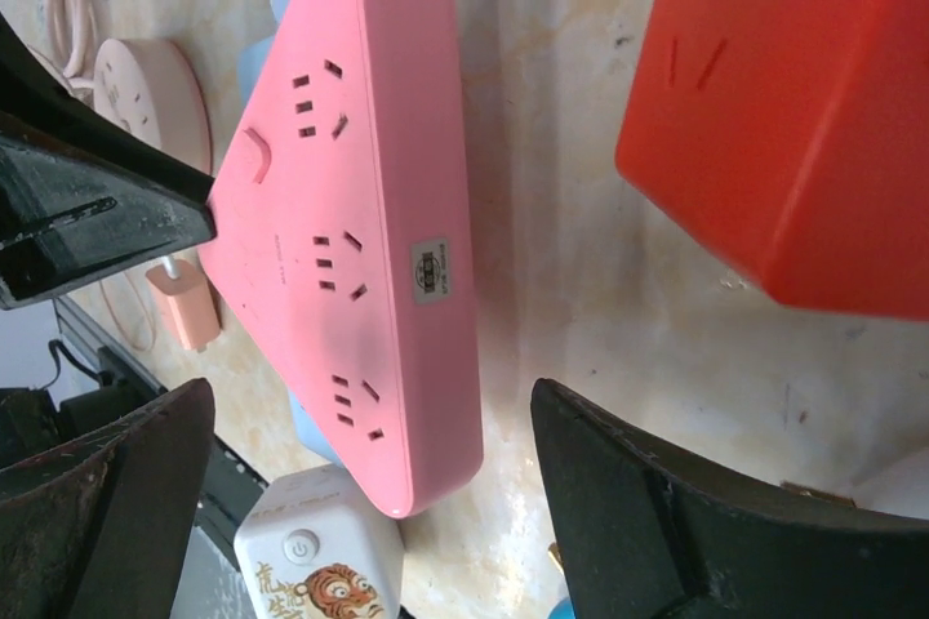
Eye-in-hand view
Q1. If I tell someone to run a cable straight from the camera to one object, which needs more cable, the red cube adapter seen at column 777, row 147 or the pink charger?
A1. the pink charger

Q2. If this photo were mirrored left-to-right, would the red cube adapter then appear to the right of the pink charger?
A2. no

Q3. If this photo is mirrored horizontally, which side of the red cube adapter will the pink charger be on, right or left?
A3. right

Q4. If the two were slid sideways, each keeping its distance from the camera, until they overlapped in the picture, which of the pink charger or the red cube adapter would be partly hidden?
A4. the pink charger

